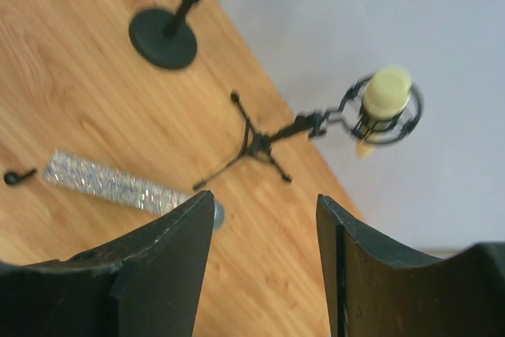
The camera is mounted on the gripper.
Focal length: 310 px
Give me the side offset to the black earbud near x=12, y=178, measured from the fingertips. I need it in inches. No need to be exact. 11 in left
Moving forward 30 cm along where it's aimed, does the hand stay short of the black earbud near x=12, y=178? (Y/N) N
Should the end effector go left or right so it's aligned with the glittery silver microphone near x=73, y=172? left
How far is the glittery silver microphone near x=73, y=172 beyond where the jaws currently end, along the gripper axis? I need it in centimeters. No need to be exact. 14 cm
